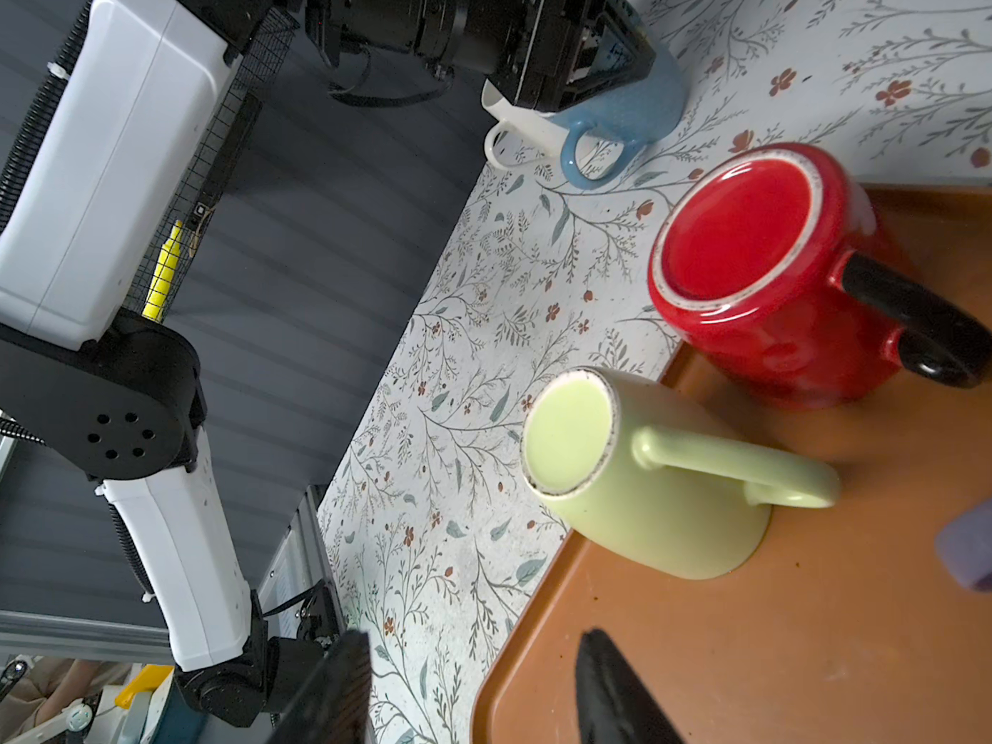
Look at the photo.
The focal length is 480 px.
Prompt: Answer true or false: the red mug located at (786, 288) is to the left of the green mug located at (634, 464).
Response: false

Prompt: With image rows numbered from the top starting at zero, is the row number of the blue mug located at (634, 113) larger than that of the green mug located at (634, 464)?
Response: no

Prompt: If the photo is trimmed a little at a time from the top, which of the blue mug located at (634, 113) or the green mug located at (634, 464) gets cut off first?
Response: the blue mug

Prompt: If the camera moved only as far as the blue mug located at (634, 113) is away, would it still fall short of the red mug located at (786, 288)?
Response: no

